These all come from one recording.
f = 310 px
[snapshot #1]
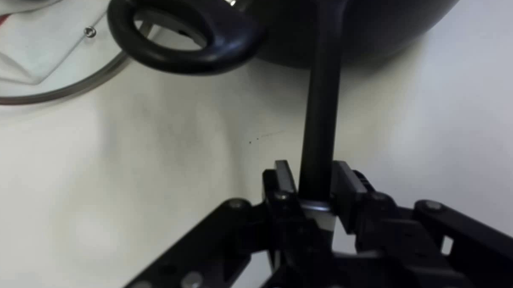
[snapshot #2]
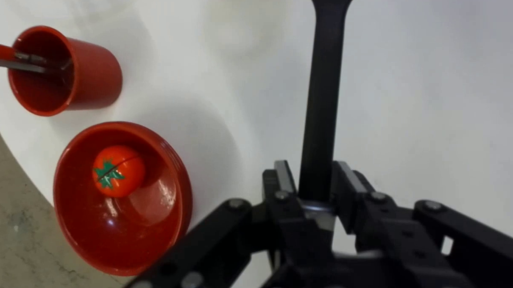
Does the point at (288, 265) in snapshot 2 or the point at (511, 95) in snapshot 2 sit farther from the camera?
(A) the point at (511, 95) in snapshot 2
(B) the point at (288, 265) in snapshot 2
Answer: A
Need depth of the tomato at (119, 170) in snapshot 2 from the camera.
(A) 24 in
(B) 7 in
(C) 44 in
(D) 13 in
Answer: D
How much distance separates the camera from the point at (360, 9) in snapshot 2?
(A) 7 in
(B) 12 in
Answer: B
